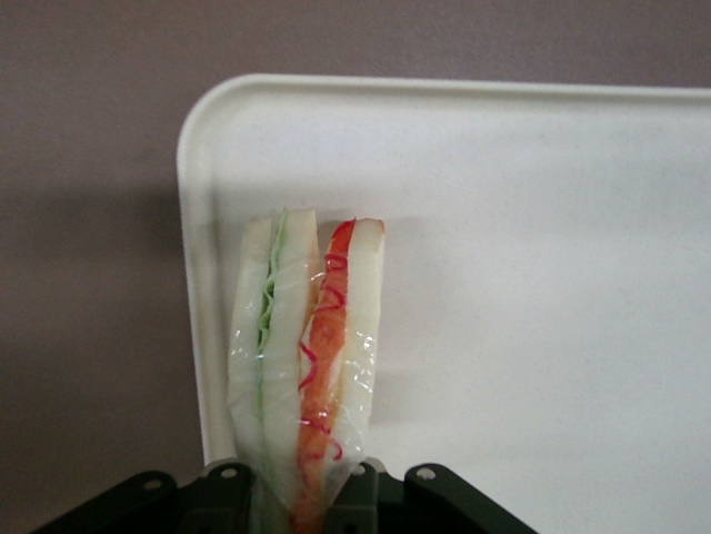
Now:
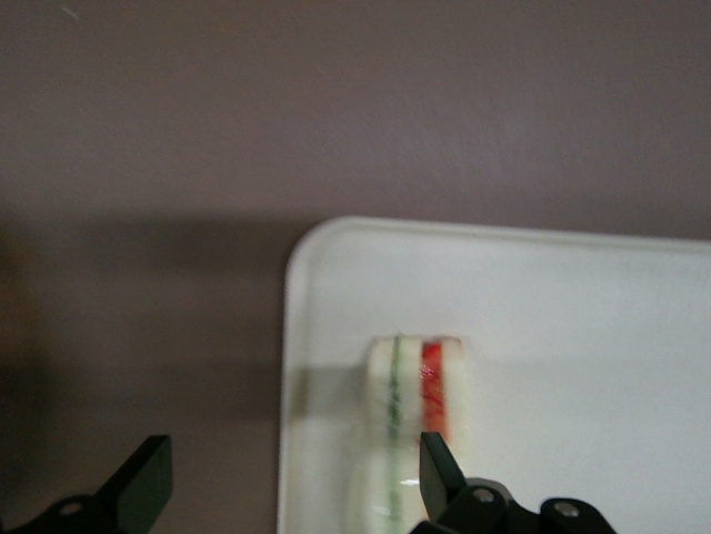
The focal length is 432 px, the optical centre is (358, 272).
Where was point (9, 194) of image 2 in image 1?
out of view
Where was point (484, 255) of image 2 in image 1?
[439, 136]
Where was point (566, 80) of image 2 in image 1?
out of view
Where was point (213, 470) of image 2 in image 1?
[127, 425]
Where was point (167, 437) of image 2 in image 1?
on the gripper
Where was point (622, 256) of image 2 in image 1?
[615, 131]
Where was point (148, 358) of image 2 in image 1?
[25, 294]
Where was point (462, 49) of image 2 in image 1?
out of view
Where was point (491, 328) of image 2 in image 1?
[453, 233]
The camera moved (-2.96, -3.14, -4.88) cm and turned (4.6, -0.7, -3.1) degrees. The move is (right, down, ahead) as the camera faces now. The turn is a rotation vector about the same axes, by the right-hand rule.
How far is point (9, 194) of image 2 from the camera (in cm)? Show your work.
Match in image 1: out of view, so can't triangulate
Depth ≈ 22.3 cm
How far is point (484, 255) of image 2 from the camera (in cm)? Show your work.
Match in image 1: (439, 136)
Lens distortion: small
Without the rotation = (439, 136) rotated by (-4.6, 0.7, 3.1) degrees = (449, 178)
Parallax in y = 178 - 255 = -77 px
Pixels from centre = 178 - 272 = -94 px
Depth = (focal length · move down - pixels from centre · move ahead) / parallax = (432 · (-3.14) - (-94) · (-4.88)) / (-77) = (-1356.48 - 458.72) / (-77) = -1815.2 / (-77) = 23.6 cm
